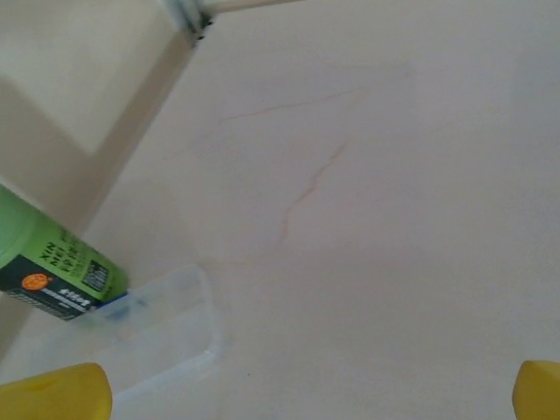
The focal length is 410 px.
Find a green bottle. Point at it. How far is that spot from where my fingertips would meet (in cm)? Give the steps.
Where the fingertips would meet: at (310, 383), depth ≈ 9.4 cm
Green bottle: at (28, 257), depth ≈ 22.2 cm
Forward = object depth - fingertip depth = 22.2 - 9.4 = 12.8 cm
Right of the fingertips ≈ -15.4 cm
Down from the fingertips ≈ -2.2 cm
Straight-line distance = √(forward² + right² + down²) = √(12.8² + (-15.4)² + (-2.2)²) = 20.1 cm
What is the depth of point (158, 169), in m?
0.356
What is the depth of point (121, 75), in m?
0.451
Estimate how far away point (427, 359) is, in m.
0.206
